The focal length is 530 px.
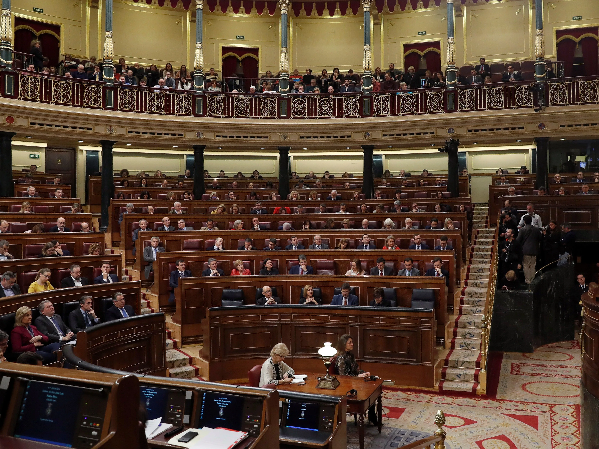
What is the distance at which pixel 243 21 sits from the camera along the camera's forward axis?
16.7 m

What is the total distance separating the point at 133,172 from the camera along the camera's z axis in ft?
52.5

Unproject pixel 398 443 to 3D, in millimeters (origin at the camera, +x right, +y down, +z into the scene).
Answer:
(900, 1995, 4782)

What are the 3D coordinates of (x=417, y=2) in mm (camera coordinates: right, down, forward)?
(3554, -6681, 15809)

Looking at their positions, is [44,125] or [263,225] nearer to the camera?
[263,225]

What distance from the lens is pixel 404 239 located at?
352 inches

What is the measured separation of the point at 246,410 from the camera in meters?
2.26

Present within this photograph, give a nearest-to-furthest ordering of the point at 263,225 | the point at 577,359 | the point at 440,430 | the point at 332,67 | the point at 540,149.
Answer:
the point at 440,430, the point at 577,359, the point at 263,225, the point at 540,149, the point at 332,67

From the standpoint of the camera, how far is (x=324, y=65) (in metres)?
16.8

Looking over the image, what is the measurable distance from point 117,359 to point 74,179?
1103 centimetres

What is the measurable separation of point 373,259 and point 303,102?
6800 millimetres

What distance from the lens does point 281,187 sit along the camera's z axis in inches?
544

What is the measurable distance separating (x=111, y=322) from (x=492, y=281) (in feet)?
17.3

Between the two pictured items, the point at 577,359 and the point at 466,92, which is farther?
the point at 466,92

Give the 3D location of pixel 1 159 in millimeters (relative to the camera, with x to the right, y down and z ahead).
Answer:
(-6283, -1375, 11771)

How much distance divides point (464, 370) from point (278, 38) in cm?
1321

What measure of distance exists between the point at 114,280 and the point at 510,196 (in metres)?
7.83

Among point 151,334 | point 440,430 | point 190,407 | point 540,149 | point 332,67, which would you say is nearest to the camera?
point 190,407

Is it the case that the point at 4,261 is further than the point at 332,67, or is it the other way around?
the point at 332,67

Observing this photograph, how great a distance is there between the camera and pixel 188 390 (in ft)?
8.03

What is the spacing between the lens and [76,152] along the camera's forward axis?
15345 mm

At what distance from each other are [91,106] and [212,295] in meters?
7.22

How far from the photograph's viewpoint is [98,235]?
28.9 ft
